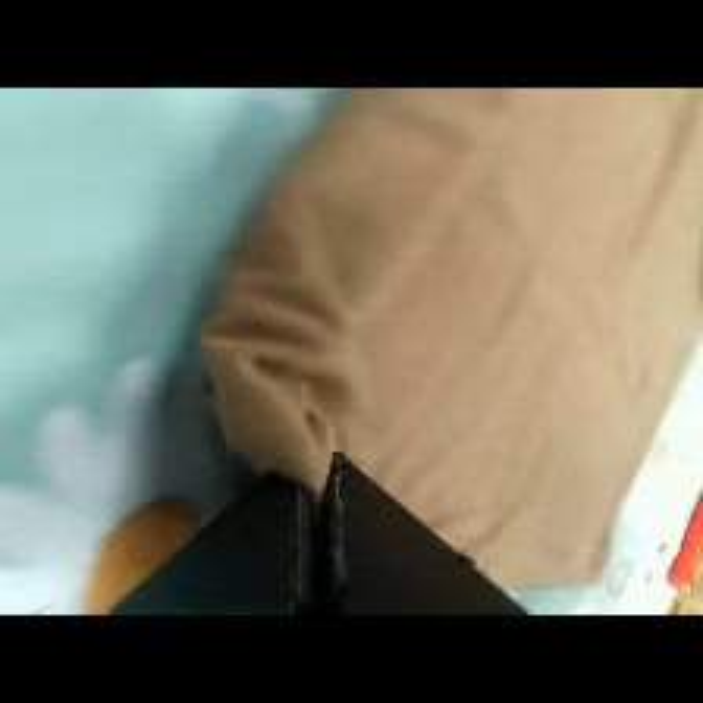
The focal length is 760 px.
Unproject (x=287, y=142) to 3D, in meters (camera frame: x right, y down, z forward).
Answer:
(-0.010, -0.056, 0.189)

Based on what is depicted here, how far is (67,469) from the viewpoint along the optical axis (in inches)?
6.77

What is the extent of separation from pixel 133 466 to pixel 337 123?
0.341ft

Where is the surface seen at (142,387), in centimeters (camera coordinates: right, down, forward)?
(-4.4, 0.6, 18.1)

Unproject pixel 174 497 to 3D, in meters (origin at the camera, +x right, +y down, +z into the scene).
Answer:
(-0.041, 0.036, 0.203)

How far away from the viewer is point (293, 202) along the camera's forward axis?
19.8cm

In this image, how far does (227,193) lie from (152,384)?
50mm

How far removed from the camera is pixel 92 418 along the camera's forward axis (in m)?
0.17

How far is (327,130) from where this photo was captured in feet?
0.66

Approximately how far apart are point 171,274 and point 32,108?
0.05 meters

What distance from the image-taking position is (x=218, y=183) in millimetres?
176

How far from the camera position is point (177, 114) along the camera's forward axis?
16.1 centimetres

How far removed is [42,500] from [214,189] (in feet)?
0.27

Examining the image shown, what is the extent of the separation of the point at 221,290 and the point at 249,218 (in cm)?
1.9

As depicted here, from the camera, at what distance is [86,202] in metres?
0.15

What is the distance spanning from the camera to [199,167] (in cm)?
17.0

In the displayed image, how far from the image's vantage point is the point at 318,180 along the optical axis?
0.661ft

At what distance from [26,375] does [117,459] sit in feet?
0.12
